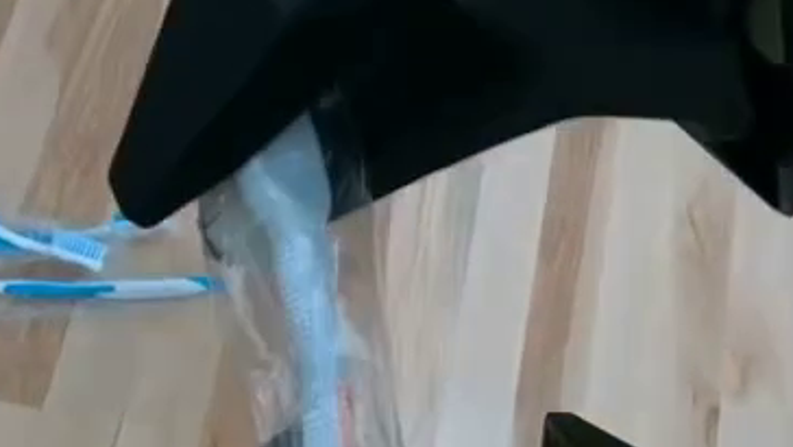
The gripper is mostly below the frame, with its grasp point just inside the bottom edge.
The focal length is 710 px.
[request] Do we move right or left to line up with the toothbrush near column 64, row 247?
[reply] Left.
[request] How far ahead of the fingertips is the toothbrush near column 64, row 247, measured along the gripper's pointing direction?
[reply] 11.3 inches.
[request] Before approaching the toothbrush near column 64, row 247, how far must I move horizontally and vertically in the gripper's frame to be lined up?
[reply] Left 7.3 inches and down 1.8 inches.
